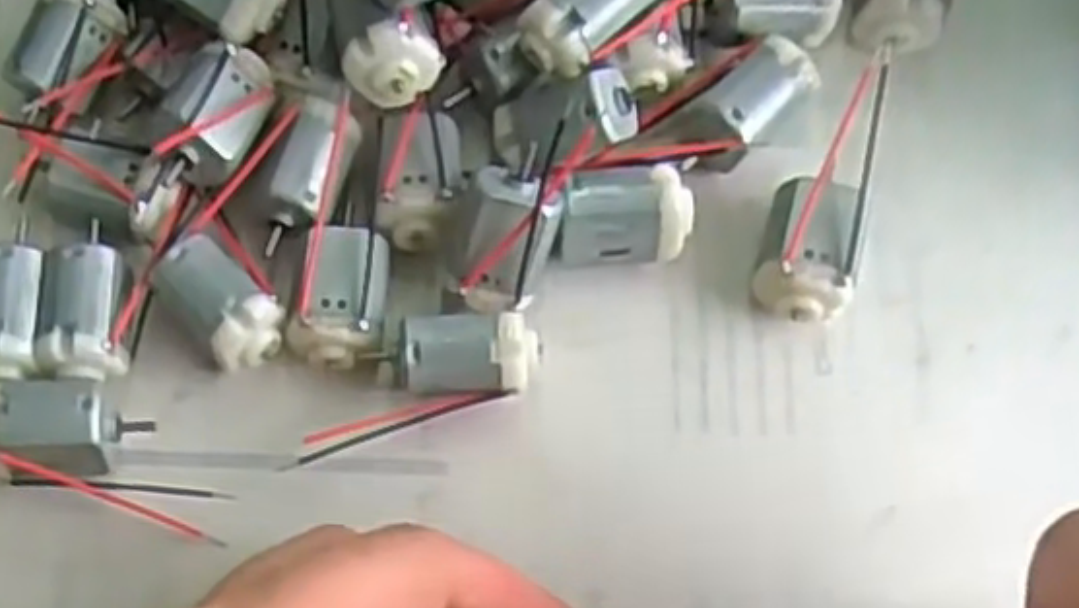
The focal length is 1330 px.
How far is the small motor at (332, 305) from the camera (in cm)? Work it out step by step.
Edges: (337, 225), (337, 368)
Real span: about 2.9 cm
Span in pixels = 368 - 225 = 143 px
Distance from the camera = focal length * real span / span in pixels = 1330 * 2.9 / 143 = 27.0 cm
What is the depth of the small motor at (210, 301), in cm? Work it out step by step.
Edges: (170, 248), (268, 357)
Real span: about 3.0 cm
Span in pixels = sqrt((268 - 170)^2 + (357 - 248)^2) = 147 px
Distance from the camera = focal length * real span / span in pixels = 1330 * 3.0 / 147 = 27.1 cm
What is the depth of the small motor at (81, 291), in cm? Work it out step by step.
Edges: (94, 220), (99, 381)
Real span: about 3.3 cm
Span in pixels = sqrt((99 - 94)^2 + (381 - 220)^2) = 161 px
Distance from the camera = focal length * real span / span in pixels = 1330 * 3.3 / 161 = 27.3 cm
